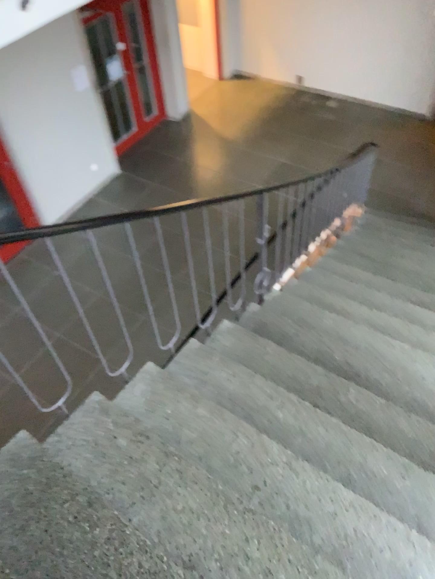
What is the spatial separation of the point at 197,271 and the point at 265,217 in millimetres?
692

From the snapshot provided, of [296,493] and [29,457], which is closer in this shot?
[29,457]

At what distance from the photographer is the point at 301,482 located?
6.00 ft

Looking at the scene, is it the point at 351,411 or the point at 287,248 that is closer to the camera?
the point at 351,411

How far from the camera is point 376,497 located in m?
1.93

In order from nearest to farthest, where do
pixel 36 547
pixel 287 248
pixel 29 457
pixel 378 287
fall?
pixel 36 547 → pixel 29 457 → pixel 287 248 → pixel 378 287

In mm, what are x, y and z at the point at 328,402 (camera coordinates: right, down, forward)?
(550, 585, 2381)

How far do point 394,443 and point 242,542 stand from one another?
0.96 metres

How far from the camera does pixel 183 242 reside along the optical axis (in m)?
2.03

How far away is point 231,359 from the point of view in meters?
2.50

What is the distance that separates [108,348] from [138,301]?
0.22 metres

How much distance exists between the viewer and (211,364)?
2.41m

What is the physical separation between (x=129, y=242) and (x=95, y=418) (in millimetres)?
706

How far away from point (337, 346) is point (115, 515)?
5.72 feet

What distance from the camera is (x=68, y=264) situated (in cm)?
155

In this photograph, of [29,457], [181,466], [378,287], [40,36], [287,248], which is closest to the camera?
[29,457]

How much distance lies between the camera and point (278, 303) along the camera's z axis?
318cm

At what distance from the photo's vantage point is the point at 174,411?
2.06 meters

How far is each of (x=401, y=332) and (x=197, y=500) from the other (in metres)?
2.06

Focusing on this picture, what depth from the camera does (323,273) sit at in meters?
3.84

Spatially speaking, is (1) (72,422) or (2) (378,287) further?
(2) (378,287)

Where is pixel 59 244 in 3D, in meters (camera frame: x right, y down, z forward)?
(-0.49, -0.12, 1.50)

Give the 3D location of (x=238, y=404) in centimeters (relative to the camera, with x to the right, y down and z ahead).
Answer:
(10, 56, 223)
